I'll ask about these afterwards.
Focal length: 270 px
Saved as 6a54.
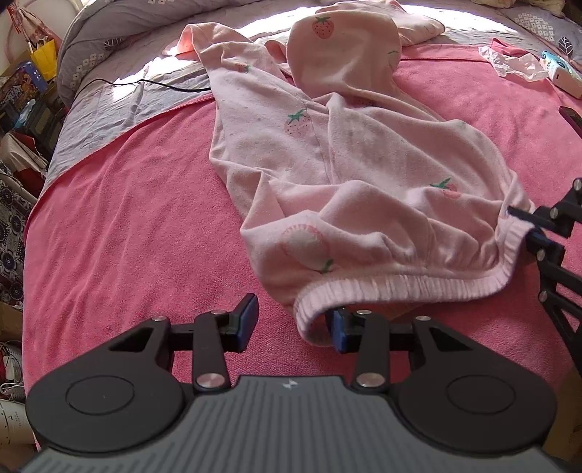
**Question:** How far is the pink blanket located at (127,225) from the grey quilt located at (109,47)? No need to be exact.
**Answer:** 29in

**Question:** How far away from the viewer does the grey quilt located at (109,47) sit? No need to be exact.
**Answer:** 21in

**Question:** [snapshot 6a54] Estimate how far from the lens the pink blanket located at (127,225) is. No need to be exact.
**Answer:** 9in

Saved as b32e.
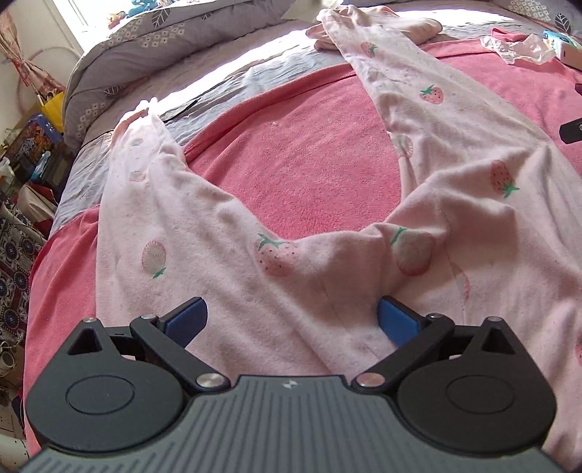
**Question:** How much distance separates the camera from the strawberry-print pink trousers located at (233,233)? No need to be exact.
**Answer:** 7in

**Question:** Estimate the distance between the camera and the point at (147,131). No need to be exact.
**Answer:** 15in

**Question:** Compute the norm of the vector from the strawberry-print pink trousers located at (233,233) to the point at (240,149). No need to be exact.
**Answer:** 5in

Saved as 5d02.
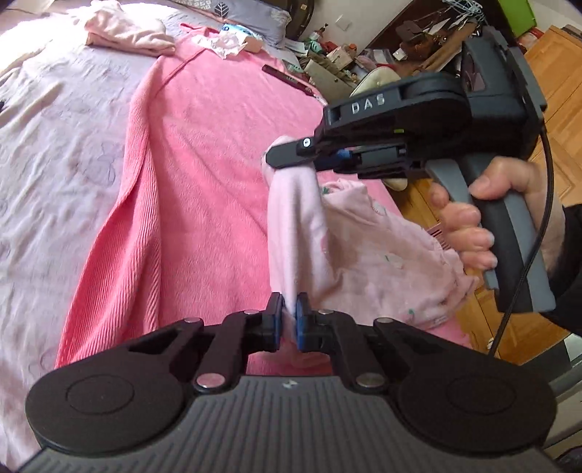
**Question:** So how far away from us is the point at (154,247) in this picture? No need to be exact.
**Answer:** 6in

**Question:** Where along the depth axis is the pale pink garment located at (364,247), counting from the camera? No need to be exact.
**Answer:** 11in

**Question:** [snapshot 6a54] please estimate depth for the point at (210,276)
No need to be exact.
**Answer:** 8in

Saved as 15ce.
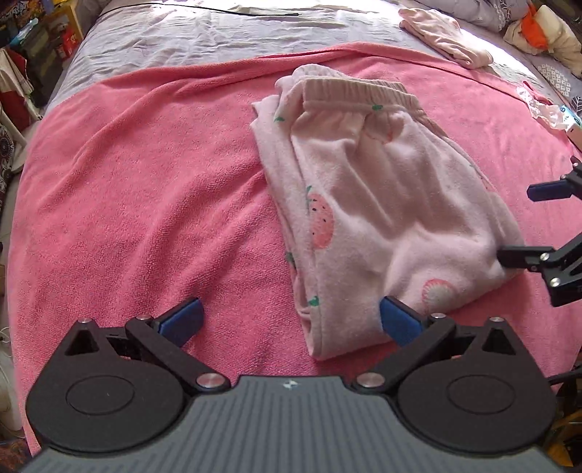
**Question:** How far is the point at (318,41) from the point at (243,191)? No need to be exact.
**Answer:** 11in

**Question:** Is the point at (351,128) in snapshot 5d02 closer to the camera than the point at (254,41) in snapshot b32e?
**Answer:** yes

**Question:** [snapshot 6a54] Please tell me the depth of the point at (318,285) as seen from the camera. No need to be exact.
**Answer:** 6in

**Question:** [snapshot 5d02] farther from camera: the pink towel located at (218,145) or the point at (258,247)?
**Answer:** the pink towel located at (218,145)

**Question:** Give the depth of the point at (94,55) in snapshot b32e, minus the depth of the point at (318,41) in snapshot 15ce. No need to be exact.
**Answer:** 9in

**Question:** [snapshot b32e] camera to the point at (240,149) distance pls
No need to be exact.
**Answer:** 11in

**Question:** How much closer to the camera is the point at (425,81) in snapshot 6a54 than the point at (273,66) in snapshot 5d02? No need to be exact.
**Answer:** 17in

